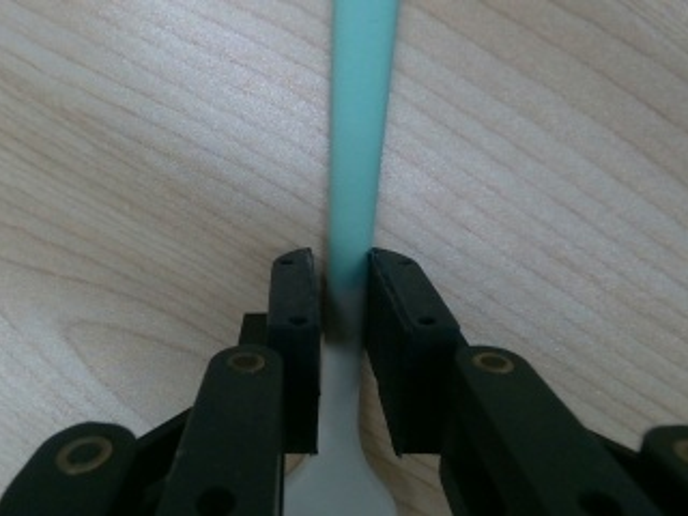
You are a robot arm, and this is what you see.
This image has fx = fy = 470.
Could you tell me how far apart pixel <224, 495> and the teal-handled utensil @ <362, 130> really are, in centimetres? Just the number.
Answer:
7.0
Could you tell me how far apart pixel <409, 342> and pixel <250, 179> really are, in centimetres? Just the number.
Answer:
5.7
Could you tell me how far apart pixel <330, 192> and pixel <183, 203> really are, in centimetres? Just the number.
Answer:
3.5
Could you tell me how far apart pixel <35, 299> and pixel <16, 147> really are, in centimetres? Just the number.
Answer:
3.7
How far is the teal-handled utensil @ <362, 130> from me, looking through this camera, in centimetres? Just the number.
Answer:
9.3
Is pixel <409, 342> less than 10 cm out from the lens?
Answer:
yes
